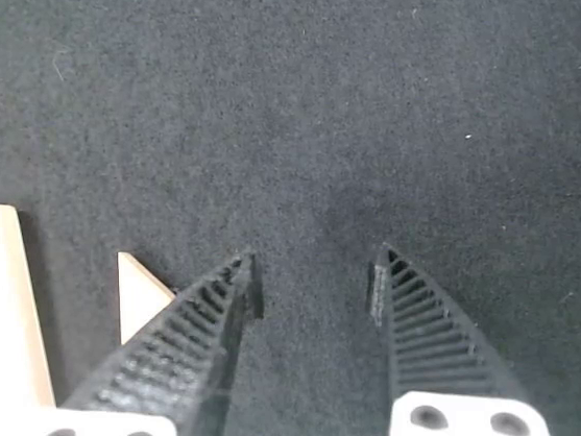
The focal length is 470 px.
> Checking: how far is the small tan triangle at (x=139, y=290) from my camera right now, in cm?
Approximately 16.2cm.
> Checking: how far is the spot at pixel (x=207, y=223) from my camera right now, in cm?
Approximately 16.7cm.
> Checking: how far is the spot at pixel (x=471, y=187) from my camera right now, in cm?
Approximately 15.6cm.
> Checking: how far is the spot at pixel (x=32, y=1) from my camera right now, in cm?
Approximately 18.1cm.
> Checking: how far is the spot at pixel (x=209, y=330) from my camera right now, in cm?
Approximately 9.7cm.
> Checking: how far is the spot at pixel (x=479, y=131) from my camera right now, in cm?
Approximately 15.7cm.
